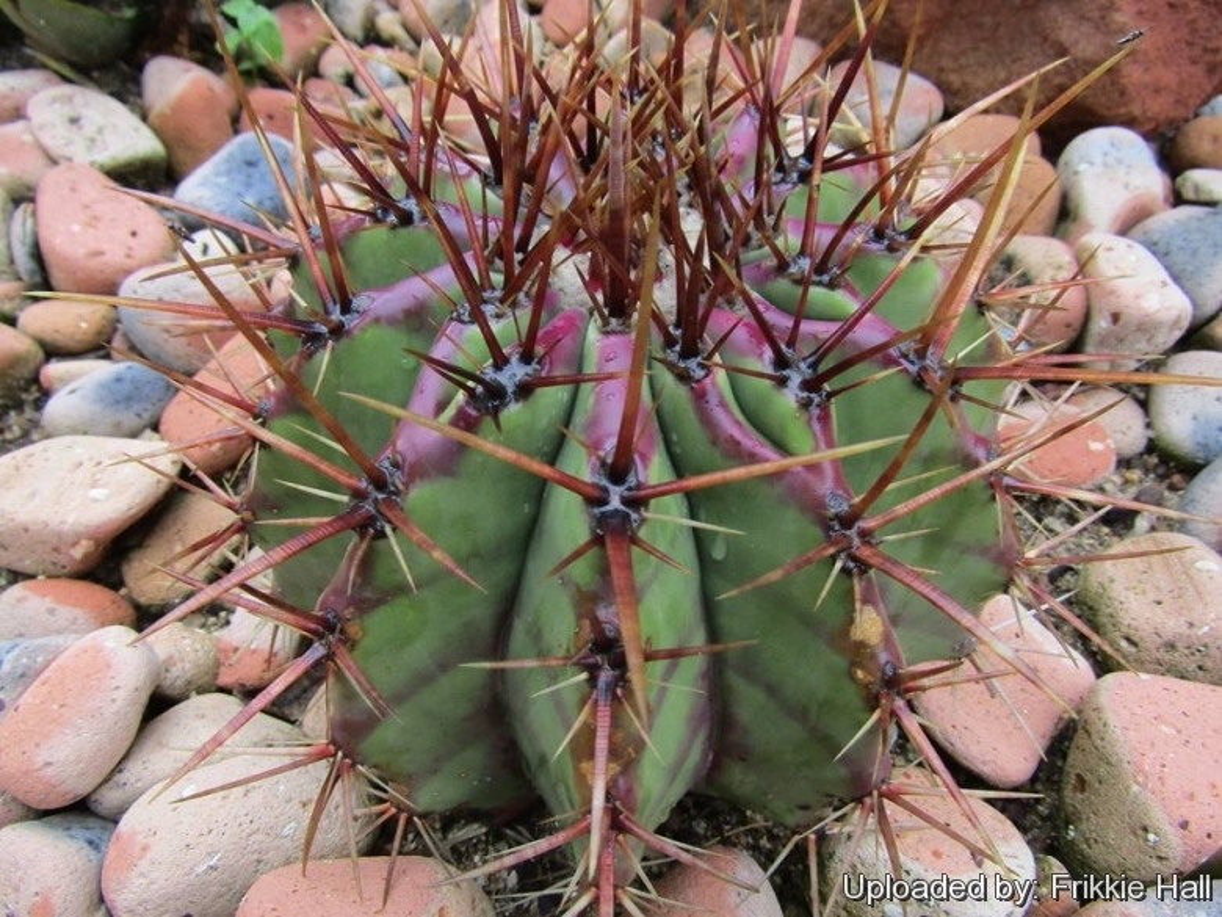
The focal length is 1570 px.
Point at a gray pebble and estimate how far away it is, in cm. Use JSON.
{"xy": [94, 132], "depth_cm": 46.9}
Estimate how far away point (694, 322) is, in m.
0.269
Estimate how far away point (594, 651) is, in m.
0.260
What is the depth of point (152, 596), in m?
0.375
